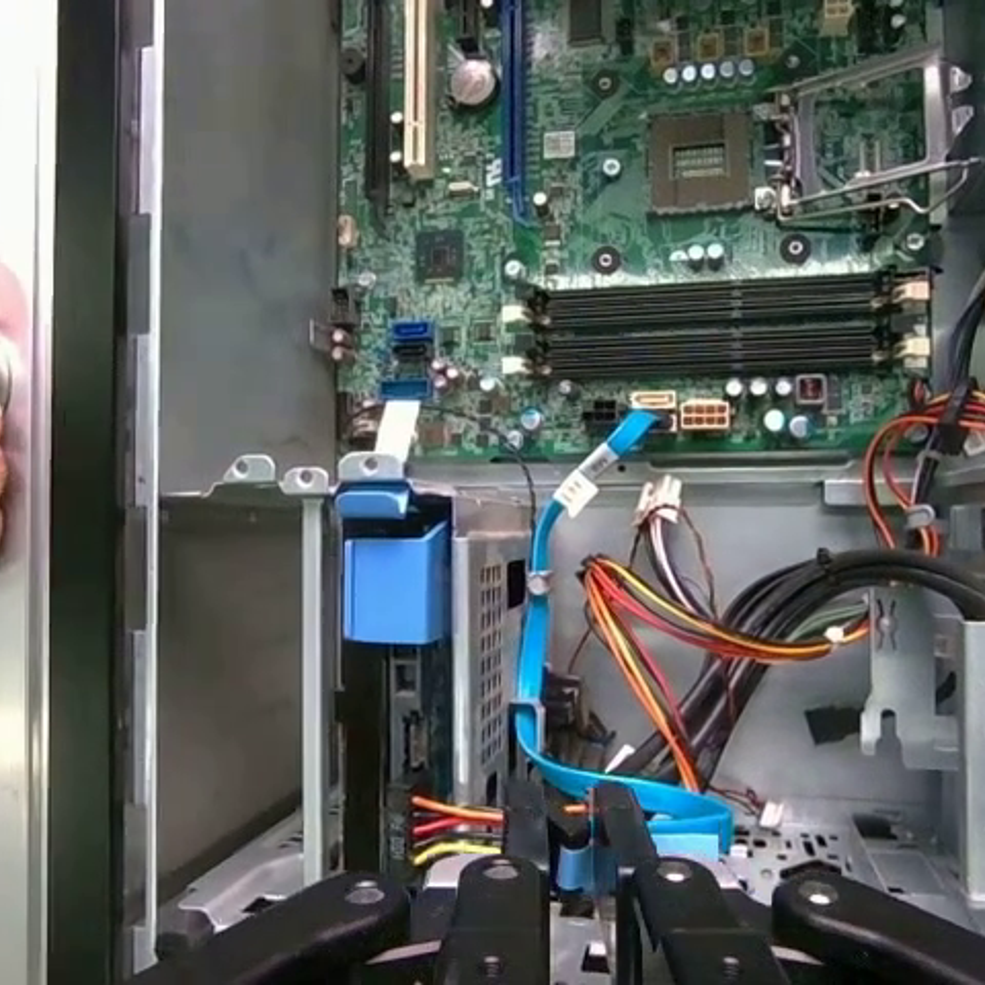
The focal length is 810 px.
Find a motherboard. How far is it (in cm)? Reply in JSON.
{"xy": [614, 206], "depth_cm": 33.4}
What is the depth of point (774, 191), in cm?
31.9
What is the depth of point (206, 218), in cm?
27.4
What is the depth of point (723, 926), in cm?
9.5
